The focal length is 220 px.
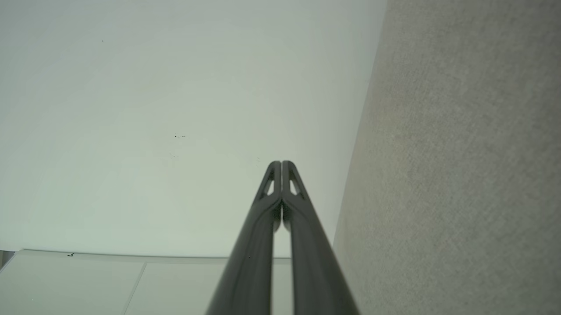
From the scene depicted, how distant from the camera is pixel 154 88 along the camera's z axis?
58.3 centimetres

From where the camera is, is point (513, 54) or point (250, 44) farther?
point (250, 44)

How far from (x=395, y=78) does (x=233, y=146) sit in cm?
53.1

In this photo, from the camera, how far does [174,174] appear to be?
0.746 meters

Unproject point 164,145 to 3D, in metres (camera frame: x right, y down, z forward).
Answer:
(-0.371, -0.034, 0.682)

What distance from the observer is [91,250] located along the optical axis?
3.066 ft

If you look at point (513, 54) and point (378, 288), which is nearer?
point (513, 54)

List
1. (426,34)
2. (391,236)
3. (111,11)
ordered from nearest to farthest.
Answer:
(426,34), (391,236), (111,11)

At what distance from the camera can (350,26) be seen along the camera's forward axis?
50.4cm

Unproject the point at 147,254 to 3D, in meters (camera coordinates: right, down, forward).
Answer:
(-0.615, 0.461, 0.966)

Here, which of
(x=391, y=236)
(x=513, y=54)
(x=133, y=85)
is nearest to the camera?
(x=513, y=54)

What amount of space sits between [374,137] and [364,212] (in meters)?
0.116

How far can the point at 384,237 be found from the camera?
0.867 feet

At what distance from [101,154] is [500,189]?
910mm

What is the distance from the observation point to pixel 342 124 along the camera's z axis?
643 mm

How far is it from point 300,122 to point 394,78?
1.321 ft

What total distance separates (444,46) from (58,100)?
87.6 cm

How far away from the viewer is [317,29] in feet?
1.662

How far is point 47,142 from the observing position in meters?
0.645

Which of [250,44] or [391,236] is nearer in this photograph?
[391,236]

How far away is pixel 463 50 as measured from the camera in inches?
6.01

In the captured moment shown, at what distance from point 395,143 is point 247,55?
17.32 inches

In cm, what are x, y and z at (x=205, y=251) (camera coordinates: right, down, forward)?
(-34.8, 44.9, 98.9)
